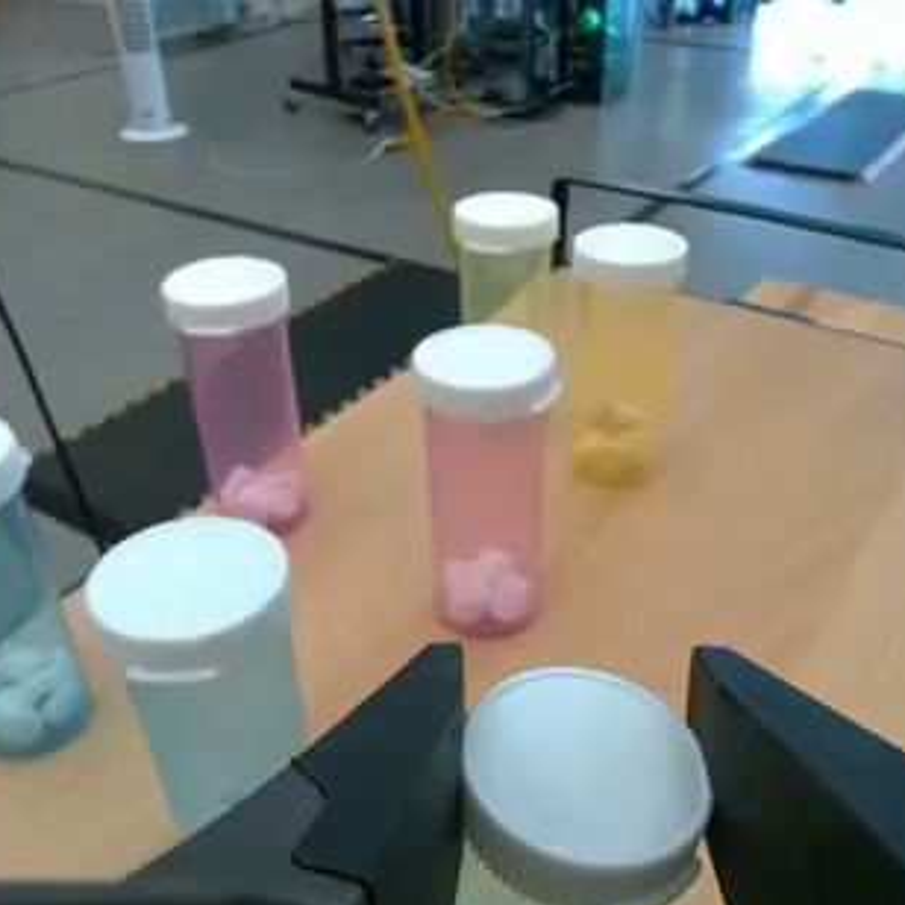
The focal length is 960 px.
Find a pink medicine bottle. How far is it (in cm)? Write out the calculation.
Location: (227, 292)
Edge pixels: (193, 401), (296, 391)
Size in the image = √((296 - 193)² + (401 - 391)²) = 103 px
Actual size ≈ 2.3 cm
Distance = focal length · actual size / size in the image = 960 · 2.3 / 103 = 21.4 cm
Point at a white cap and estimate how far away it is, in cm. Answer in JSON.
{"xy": [586, 774], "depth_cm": 9.6}
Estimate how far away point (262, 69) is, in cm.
471.4
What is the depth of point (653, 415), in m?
0.247
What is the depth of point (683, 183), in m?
3.367
